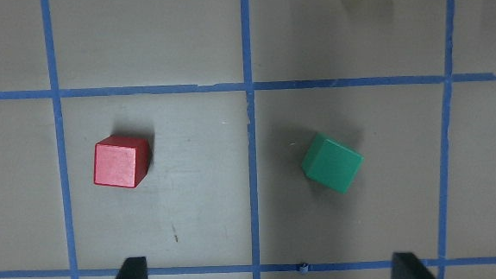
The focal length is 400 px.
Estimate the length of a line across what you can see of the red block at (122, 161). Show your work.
True size ≈ 6.9 cm
Endpoints: (94, 159), (149, 163)
Size in pixels = √((149 - 94)² + (163 - 159)²) = 55 px
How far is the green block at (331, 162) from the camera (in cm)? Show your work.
True size ≈ 5.2 cm
Endpoints: (320, 184), (341, 143)
Size in pixels = √((341 - 320)² + (184 - 143)²) = 46 px
Depth = focal length × true size / size in pixels = 400 × 5.2 / 46 = 45.2 cm
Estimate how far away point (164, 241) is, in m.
0.520
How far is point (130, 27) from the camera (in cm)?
47.9
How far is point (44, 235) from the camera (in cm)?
52.2
